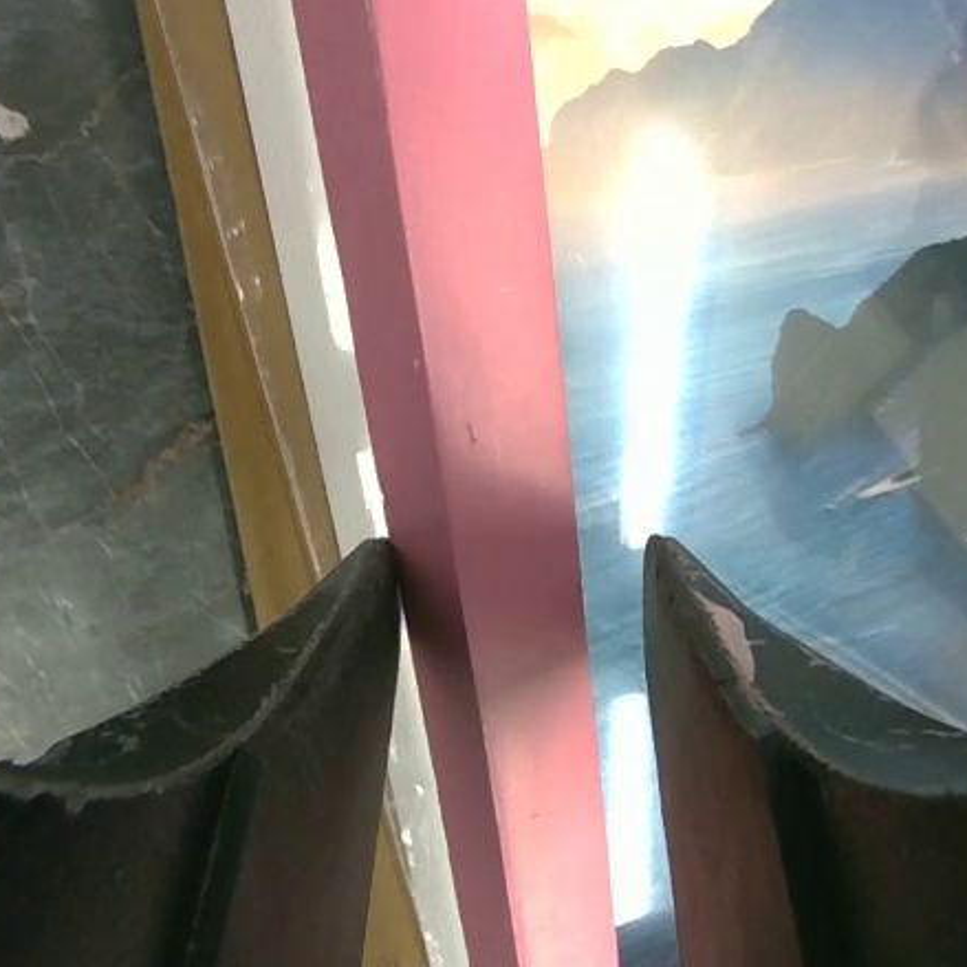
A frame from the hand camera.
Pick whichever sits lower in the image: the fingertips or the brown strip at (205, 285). In the image, the fingertips appear lower than the brown strip at (205, 285).
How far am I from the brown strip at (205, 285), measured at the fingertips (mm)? About 68 mm from the brown strip at (205, 285).
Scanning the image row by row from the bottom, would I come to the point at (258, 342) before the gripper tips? No.
